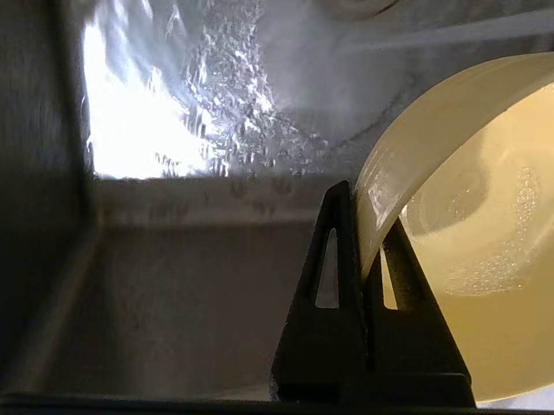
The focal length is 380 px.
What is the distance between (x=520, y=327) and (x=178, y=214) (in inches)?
12.67

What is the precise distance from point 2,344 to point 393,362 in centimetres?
24.1

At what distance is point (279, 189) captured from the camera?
1.325 ft

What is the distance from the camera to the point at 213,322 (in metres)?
0.299

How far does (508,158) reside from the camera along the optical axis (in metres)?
0.141

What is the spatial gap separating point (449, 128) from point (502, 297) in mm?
104

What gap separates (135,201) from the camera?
1.263 feet

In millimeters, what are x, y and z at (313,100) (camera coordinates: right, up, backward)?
(39, 109, -380)

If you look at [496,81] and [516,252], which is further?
[516,252]

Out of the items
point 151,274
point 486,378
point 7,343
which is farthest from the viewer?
point 151,274

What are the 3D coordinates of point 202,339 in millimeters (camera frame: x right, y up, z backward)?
(-55, -99, -286)

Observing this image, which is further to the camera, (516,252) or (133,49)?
(133,49)

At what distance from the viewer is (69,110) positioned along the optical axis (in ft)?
1.109

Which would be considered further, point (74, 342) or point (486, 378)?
point (74, 342)

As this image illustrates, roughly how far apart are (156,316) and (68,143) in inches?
6.61

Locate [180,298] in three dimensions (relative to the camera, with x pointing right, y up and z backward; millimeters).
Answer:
(-78, -75, -317)

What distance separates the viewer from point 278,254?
14.53 inches

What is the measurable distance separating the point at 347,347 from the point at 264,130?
327 mm

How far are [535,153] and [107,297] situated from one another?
308 mm

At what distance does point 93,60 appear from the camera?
1.104 feet

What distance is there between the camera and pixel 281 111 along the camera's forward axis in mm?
378

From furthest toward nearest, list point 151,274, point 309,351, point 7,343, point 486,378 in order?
point 151,274 > point 7,343 > point 486,378 > point 309,351

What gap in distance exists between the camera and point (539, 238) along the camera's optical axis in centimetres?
14.9
